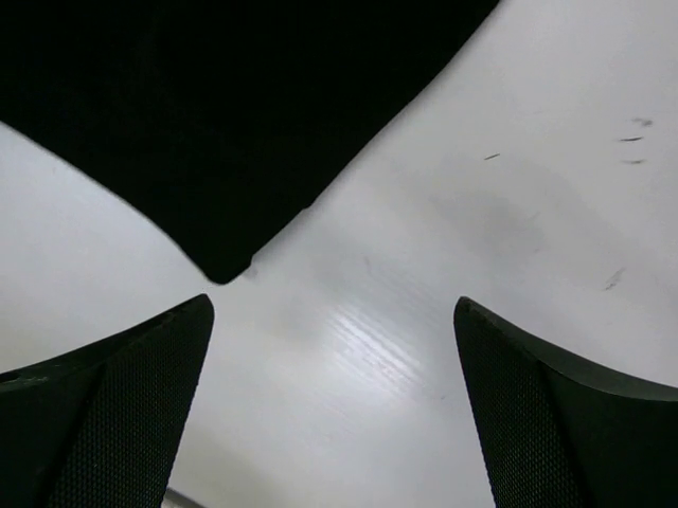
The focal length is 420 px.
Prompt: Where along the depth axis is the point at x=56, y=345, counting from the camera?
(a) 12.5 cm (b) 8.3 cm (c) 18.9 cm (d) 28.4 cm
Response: d

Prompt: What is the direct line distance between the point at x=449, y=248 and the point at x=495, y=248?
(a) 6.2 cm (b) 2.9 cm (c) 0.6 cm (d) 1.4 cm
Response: b

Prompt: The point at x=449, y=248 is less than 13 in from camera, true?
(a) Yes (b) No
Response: a

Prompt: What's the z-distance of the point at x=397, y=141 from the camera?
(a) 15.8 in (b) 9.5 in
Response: b

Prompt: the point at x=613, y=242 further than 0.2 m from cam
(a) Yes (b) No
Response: a

